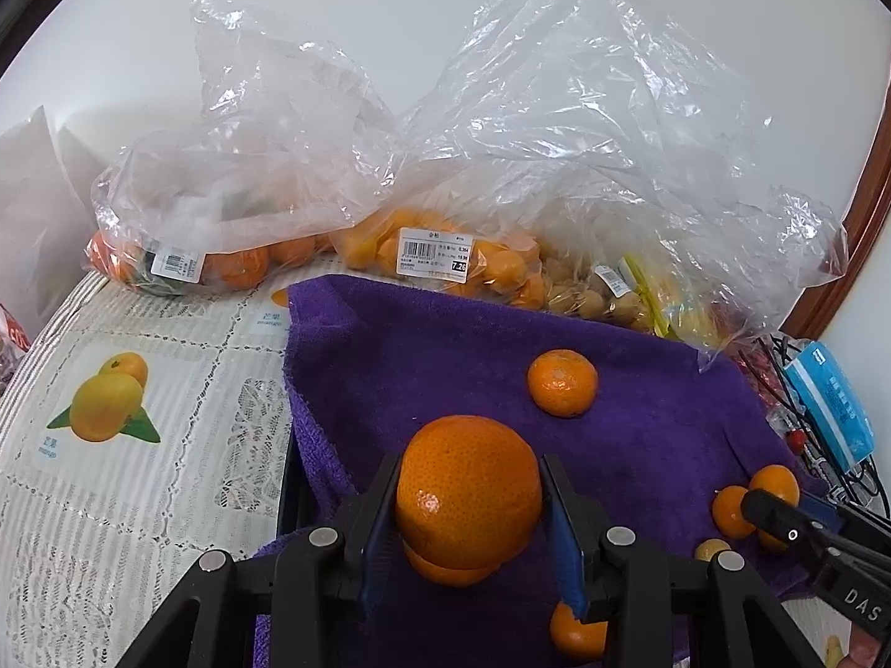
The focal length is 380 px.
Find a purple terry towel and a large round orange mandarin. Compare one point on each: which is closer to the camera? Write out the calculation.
Purple terry towel: pixel (378, 360), depth ≈ 20.8 cm
Large round orange mandarin: pixel (468, 503), depth ≈ 8.9 cm
Compare the depths: 8.9 < 20.8
Closer: large round orange mandarin
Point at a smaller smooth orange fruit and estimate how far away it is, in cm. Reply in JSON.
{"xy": [726, 514], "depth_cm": 18.3}
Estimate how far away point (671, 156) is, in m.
0.116
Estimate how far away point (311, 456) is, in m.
0.128
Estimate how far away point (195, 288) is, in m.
0.203
